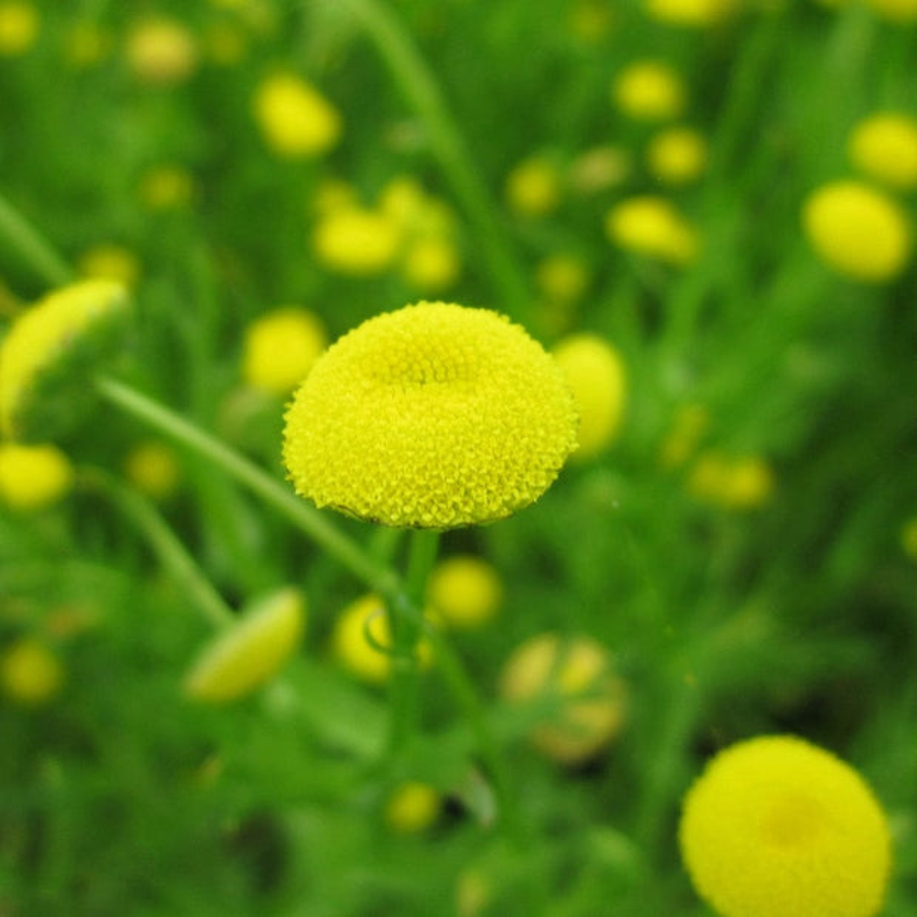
1. The green stem located at (255, 484) vs pixel (848, 258): is the first one nearer the camera? Reply YES or NO.
YES
2. Pixel (17, 422) vs pixel (122, 741): is the first one nearer the camera? Reply YES or NO.
YES
3. What depth does the camera see the dense yellow floret located at (429, 420) at?
5 centimeters
4. What's the straight distance from pixel (122, 741) over to the dense yellow floret located at (429, 420)?
5 centimeters
5. Does the yellow bud located at (249, 650) fall at a range of less than 20 centimeters from the camera? Reply YES or NO.
YES
6. How far away does pixel (540, 448) sit from the point where this was shot?
5 centimeters
7. Tell me the distance between pixel (17, 422) and the green stem located at (255, 484).
1 centimeter
